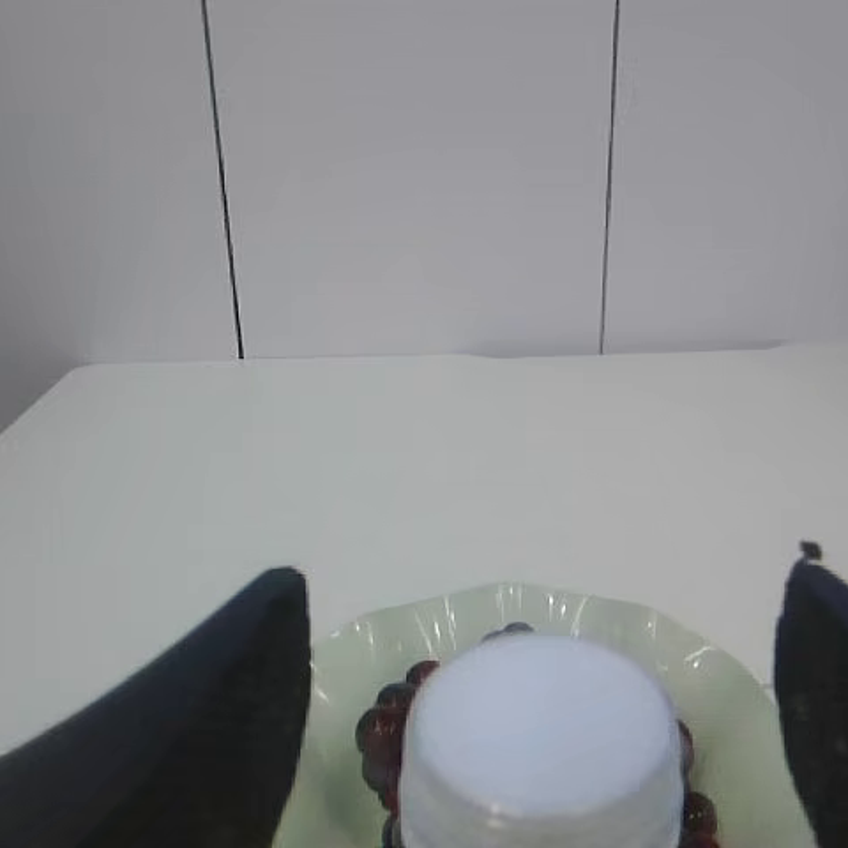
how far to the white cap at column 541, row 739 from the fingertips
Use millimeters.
Something like 15 mm.
